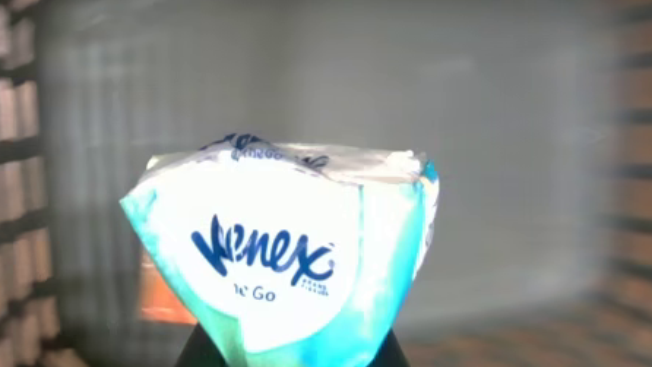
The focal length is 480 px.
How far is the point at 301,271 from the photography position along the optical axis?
7.9 centimetres

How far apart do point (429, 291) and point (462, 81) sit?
0.13 meters

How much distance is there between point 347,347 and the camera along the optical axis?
0.253 feet

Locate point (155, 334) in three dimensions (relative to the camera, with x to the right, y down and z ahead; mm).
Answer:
(-96, 85, 266)

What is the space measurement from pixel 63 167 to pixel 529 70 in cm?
28.5

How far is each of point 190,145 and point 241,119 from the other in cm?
3.2

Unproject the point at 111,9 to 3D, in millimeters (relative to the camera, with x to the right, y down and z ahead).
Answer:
(-113, -92, 238)

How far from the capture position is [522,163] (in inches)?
12.51

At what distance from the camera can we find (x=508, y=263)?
32.4 cm

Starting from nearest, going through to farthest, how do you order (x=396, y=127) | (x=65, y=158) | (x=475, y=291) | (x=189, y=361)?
(x=189, y=361), (x=65, y=158), (x=396, y=127), (x=475, y=291)

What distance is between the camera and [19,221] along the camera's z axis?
0.20 metres

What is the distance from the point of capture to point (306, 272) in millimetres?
79

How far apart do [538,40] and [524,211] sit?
11.1 centimetres

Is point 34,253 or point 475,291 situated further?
point 475,291

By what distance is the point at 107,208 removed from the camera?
0.25 meters

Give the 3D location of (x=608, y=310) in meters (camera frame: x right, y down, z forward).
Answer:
(0.182, 0.081, 0.321)

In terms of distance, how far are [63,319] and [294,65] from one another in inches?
7.27

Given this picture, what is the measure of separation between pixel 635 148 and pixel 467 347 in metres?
0.17

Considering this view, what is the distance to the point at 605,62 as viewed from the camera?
1.048 ft

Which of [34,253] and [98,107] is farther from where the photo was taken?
[98,107]

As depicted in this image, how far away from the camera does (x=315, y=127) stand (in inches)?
10.93

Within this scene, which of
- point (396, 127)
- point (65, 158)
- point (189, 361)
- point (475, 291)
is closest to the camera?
point (189, 361)

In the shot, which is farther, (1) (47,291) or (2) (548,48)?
(2) (548,48)
